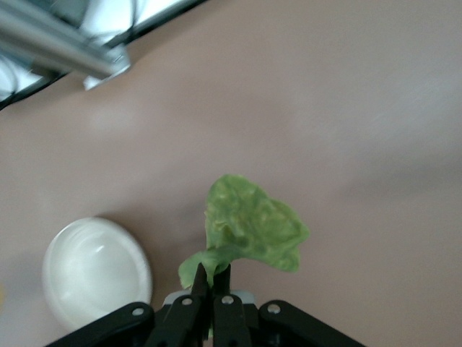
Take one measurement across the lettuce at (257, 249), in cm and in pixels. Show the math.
Physical size ~ 6.0 cm
Opposite edges: (206, 229), (298, 265)
Apparent size = sqrt((298 - 206)**2 + (265 - 229)**2) = 99 px
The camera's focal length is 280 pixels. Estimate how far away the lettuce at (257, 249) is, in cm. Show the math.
Depth = focal length * physical size / apparent size = 280 * 6.0 / 99 = 17.0 cm
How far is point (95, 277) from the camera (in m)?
0.478
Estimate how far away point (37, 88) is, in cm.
49.4
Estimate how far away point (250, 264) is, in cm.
41.1
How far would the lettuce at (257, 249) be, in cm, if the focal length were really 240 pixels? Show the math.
Depth = focal length * physical size / apparent size = 240 * 6.0 / 99 = 14.5 cm
